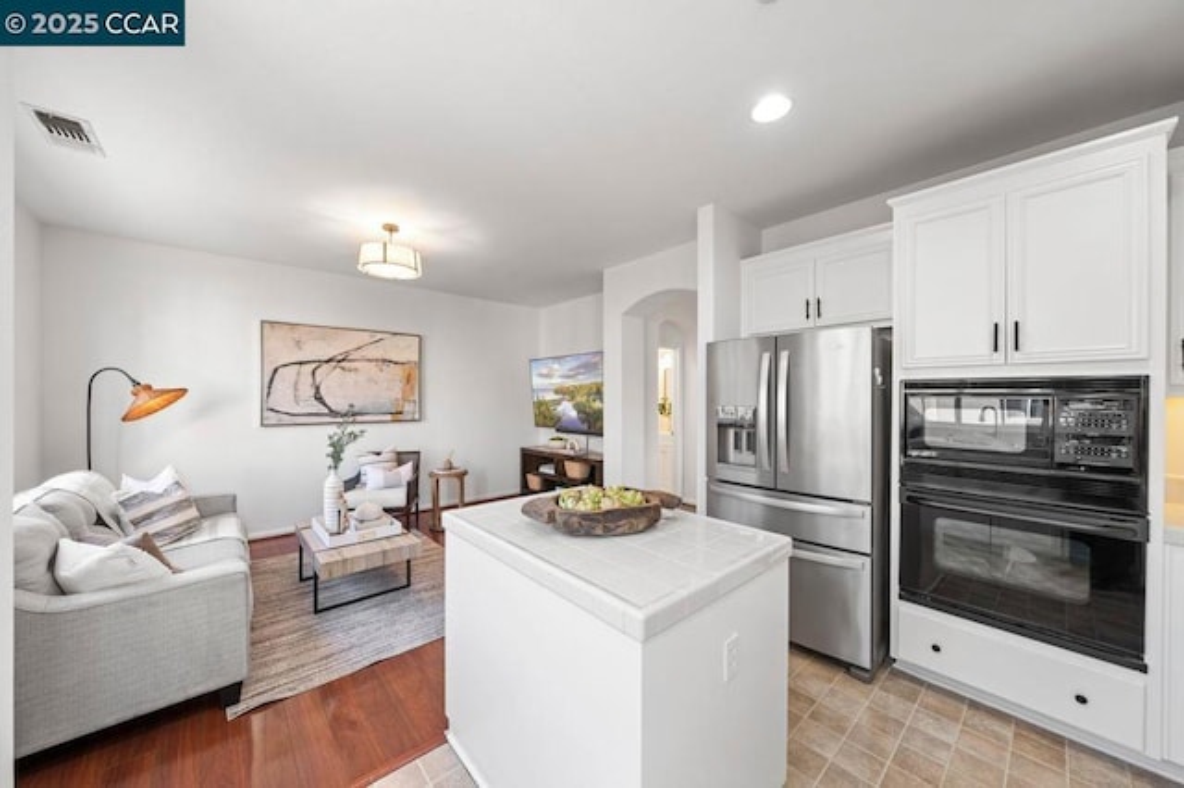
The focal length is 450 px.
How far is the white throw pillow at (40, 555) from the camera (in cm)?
174.0
